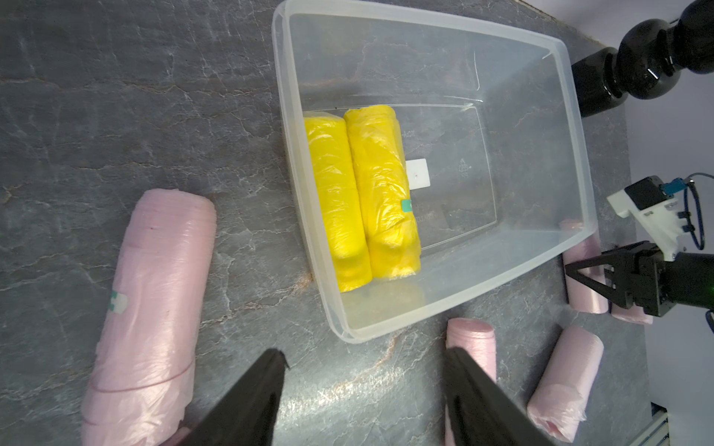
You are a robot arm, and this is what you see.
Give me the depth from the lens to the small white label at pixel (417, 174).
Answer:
28.3 cm or so.
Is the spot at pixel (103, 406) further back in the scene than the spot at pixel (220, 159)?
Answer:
No
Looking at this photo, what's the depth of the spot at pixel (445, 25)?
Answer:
About 19.2 cm from the camera.
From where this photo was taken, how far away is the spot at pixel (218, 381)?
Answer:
Looks like 19.5 cm.
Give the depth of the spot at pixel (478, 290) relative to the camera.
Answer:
Maybe 19.2 cm.
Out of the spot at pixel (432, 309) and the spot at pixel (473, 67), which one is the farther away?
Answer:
That would be the spot at pixel (473, 67).
